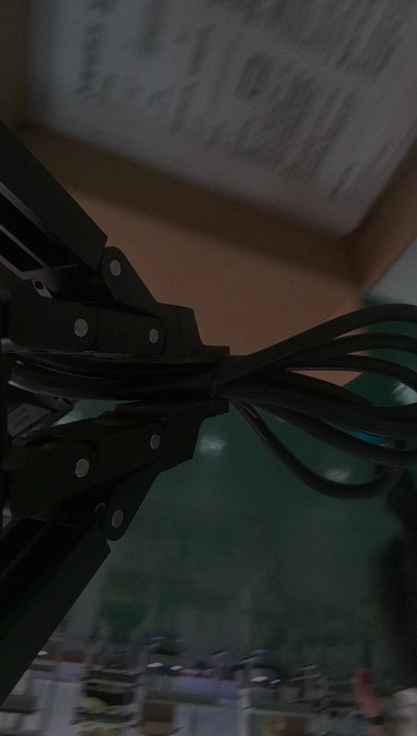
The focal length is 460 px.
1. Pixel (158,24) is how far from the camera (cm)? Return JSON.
{"value_cm": 20.1}
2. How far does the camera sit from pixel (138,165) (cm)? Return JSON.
{"value_cm": 25.7}
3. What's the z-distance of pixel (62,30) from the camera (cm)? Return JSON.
{"value_cm": 20.7}
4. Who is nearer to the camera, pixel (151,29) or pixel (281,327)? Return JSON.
{"value": "pixel (151,29)"}
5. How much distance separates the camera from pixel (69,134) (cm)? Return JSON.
{"value_cm": 24.7}
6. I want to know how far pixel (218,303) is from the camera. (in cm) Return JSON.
{"value_cm": 28.1}
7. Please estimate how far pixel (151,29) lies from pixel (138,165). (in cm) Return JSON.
{"value_cm": 6.8}
